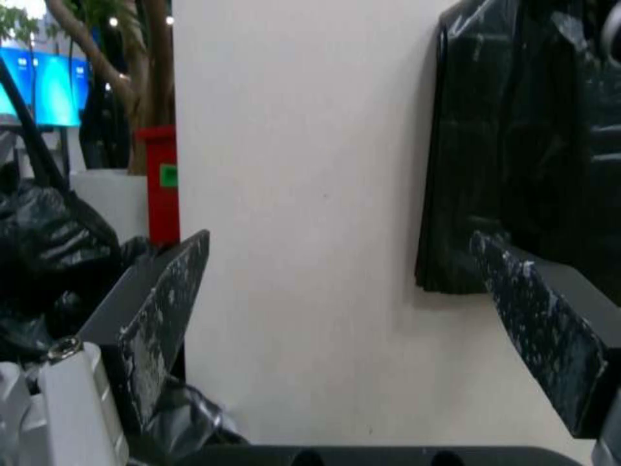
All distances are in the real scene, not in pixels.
**Question:** Quick check: how far is point column 491, row 80 from point column 451, row 127? Answer in a sentence.
**Answer:** distance from point column 491, row 80 to point column 451, row 127 is roughly 0.069 m

**Question:** Could you estimate how far point column 376, row 282 is from the camera? Answer in a sentence.
**Answer:** From the viewpoint of this photo, point column 376, row 282 is 0.545 m away.

**Question:** Point column 231, row 63 to point column 314, row 299, how far? Answer in a sentence.
**Answer:** The distance separating point column 231, row 63 and point column 314, row 299 is roughly 0.336 m.

**Question:** what depth is point column 231, row 63 at
Answer in a sentence.
**Answer:** The distance between the lens and point column 231, row 63 is 0.534 m.

**Question:** What is the distance between the camera and point column 491, row 80? Answer in a sentence.
**Answer:** The distance between the lens and point column 491, row 80 is 0.432 m.

**Question:** Point column 243, row 217 vs point column 451, row 127, which is nearer the lens? Answer in a sentence.
**Answer:** Looking at point column 243, row 217 and point column 451, row 127, what sits nearer the lens is point column 451, row 127.

**Question:** How far back from the lens is point column 314, row 299? Answer in a sentence.
**Answer:** The range from the camera to point column 314, row 299 is 0.566 m.

**Question:** Let me know the depth of point column 470, row 374. Answer in a sentence.
**Answer:** Seen from the camera, point column 470, row 374 lies at a depth of 0.540 m.

